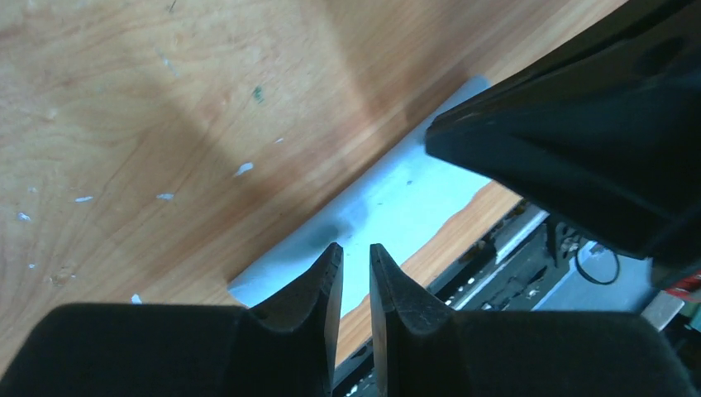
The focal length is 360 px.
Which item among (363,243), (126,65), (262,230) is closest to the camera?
(126,65)

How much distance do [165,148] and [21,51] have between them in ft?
0.122

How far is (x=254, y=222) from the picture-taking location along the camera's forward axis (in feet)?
0.446

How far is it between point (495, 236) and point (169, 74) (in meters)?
0.231

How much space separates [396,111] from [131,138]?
3.74 inches

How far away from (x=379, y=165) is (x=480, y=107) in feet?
0.162

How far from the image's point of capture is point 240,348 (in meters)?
0.032

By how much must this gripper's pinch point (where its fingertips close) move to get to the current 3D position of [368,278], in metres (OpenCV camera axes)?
(0.006, 0.020, 0.030)

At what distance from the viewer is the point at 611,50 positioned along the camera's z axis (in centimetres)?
8.5

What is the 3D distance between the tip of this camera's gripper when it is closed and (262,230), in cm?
3.8

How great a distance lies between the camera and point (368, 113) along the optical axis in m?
0.140

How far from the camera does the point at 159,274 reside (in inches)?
4.91

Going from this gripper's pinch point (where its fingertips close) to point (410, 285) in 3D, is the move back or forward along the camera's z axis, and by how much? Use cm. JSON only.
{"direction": "back", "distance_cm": 5.3}

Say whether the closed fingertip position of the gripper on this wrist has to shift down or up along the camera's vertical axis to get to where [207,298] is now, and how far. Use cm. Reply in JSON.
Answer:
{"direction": "down", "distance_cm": 2.0}

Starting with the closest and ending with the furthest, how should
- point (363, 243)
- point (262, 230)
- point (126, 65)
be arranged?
point (126, 65)
point (262, 230)
point (363, 243)

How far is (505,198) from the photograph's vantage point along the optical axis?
0.733ft

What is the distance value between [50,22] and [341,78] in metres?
0.080

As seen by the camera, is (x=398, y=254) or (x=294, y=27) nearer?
(x=294, y=27)

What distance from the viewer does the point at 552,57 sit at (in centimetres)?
10.4

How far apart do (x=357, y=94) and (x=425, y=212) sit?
7.3cm

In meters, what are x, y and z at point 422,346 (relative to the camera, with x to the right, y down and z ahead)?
(0.008, 0.018, 0.044)

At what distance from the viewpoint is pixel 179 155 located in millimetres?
110

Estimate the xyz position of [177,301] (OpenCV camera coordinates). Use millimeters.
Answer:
(-68, 37, 133)

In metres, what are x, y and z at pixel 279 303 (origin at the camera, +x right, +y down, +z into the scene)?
(-0.018, 0.023, 0.082)

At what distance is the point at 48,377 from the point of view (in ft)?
0.096

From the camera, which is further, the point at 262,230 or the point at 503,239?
the point at 503,239

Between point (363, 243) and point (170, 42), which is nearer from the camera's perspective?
point (170, 42)
